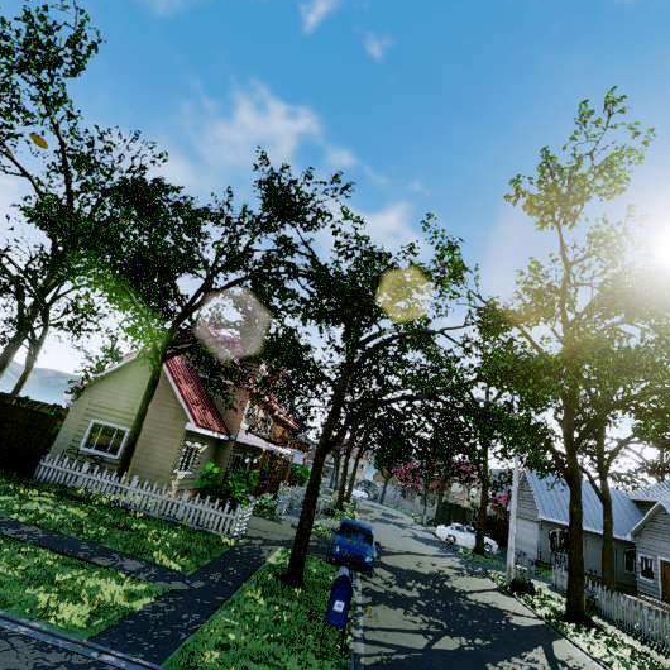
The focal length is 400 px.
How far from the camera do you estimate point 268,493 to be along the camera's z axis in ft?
89.4

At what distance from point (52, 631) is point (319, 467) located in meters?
6.94

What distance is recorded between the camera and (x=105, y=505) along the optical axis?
46.5ft

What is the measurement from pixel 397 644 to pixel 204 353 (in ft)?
34.6

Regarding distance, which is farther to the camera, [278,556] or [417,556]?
[417,556]

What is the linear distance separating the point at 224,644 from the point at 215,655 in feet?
1.87

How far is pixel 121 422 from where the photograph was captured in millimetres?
19501

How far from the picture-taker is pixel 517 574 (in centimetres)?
1978

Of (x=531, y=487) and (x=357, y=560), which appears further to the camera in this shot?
(x=531, y=487)

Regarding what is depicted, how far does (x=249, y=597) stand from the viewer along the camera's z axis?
32.5 ft

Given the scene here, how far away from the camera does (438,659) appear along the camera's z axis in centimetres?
933

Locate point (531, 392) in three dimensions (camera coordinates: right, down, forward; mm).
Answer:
(4874, 1404, 10231)

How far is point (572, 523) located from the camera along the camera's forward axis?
17.1 meters

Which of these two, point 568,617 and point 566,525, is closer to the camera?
point 568,617

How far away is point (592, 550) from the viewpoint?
2975 cm

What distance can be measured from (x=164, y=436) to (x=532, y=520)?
92.4 feet

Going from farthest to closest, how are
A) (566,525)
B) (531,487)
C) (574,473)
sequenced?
(531,487)
(566,525)
(574,473)

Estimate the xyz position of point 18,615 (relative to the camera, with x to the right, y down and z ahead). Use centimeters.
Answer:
(-497, 436, 661)

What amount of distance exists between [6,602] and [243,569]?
6.06 meters

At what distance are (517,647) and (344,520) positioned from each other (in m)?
7.10

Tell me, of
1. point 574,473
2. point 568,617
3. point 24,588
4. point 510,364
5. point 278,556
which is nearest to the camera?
point 24,588

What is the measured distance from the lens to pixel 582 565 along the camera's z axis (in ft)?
54.1

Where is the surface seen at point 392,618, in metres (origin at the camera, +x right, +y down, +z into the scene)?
(1.50, 7.45, 11.25)
